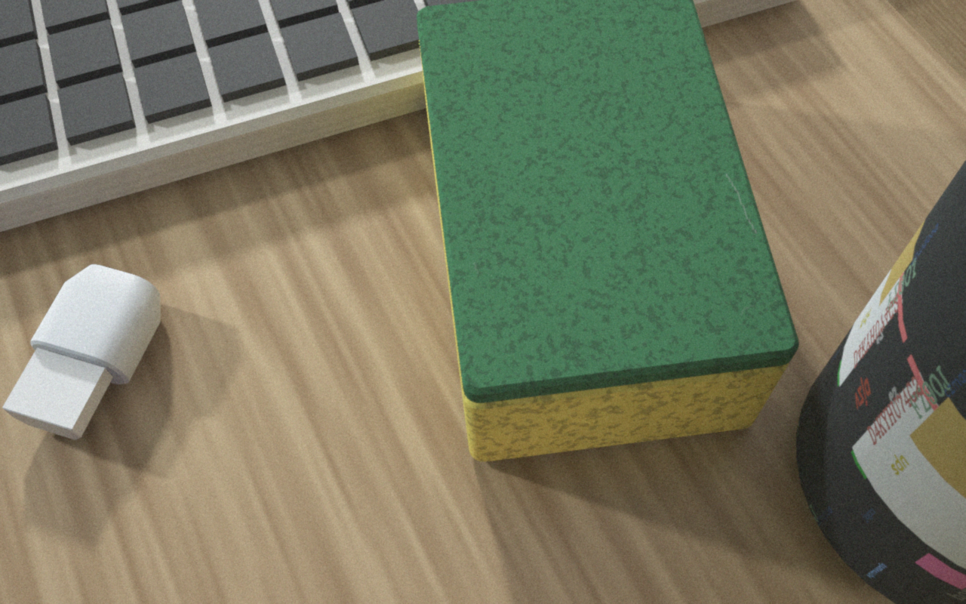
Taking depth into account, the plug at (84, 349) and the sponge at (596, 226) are 113 millimetres apart.
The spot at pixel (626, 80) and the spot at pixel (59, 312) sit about 134 millimetres from each other.
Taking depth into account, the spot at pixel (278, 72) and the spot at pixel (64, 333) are 81 millimetres apart.
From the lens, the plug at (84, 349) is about 213 millimetres away.
